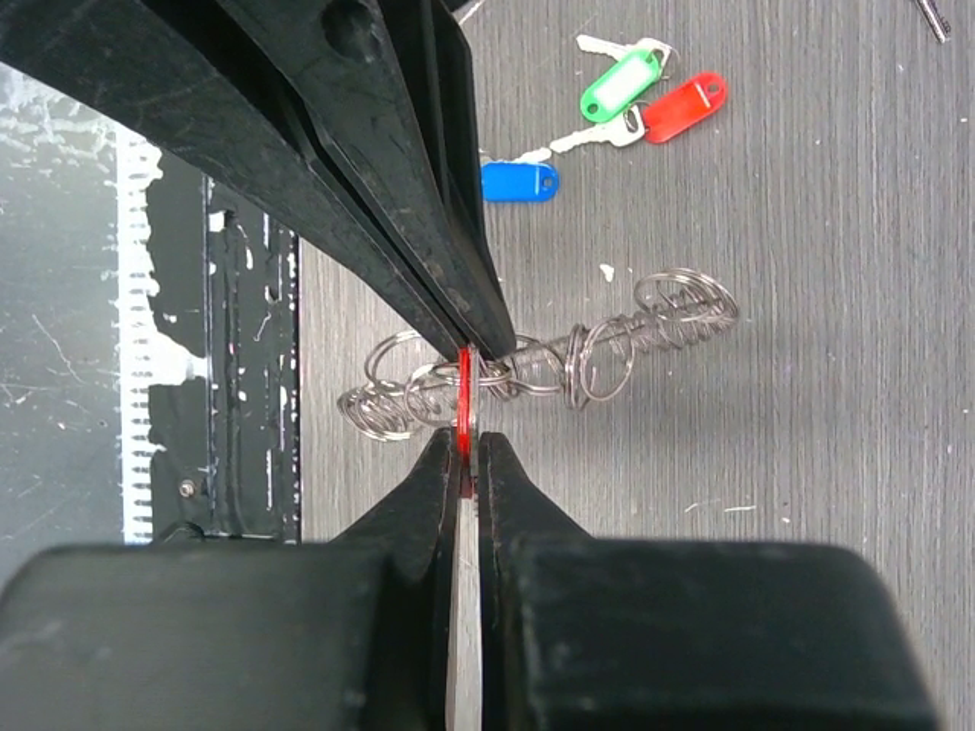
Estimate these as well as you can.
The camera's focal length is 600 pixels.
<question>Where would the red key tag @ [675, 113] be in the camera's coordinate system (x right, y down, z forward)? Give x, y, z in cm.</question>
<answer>10.8, -14.3, 32.8</answer>
